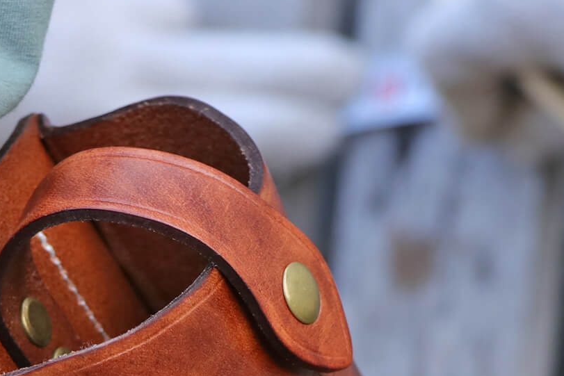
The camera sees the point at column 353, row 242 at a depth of 77 cm.
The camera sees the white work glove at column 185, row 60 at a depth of 74 cm.
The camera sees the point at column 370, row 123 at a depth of 77 cm.
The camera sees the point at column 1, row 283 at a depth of 36 cm.
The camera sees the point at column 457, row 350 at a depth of 73 cm.
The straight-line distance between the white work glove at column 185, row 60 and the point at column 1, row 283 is 40 cm.
